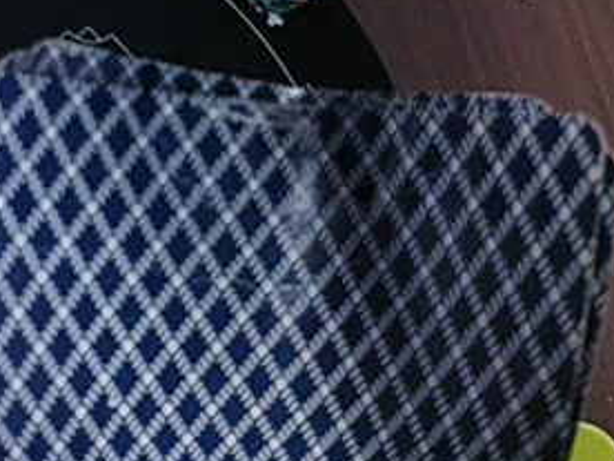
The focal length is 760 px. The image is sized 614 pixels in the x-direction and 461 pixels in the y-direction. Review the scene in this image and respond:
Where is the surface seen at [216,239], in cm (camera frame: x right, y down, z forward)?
(-0.7, 0.1, 6.1)

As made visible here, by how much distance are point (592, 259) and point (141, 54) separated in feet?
0.94

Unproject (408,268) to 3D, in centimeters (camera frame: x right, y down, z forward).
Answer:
(0.9, 0.3, 6.4)

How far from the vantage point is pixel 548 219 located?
0.204 ft

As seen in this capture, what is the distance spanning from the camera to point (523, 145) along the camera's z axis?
0.06 m

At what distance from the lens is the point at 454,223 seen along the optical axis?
6.4 centimetres

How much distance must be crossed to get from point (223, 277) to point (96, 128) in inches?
0.63

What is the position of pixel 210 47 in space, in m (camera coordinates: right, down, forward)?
(-0.044, -0.083, 0.336)

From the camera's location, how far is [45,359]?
0.06m

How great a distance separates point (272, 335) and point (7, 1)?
0.925ft

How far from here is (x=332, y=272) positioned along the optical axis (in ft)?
0.21

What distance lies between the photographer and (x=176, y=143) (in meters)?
0.06

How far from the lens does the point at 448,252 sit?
6.4 cm

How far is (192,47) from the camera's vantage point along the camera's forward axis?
33.1 centimetres

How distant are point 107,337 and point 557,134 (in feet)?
0.13

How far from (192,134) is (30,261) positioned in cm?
1.7

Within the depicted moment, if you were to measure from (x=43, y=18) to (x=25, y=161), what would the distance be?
27.2 centimetres

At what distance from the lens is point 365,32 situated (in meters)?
0.38
